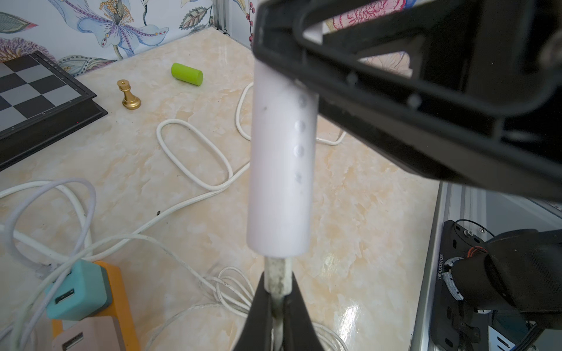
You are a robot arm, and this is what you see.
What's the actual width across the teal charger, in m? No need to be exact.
0.04 m.
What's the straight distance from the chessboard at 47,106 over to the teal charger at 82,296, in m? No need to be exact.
0.30 m.
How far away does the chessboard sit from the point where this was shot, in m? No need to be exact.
0.30 m.
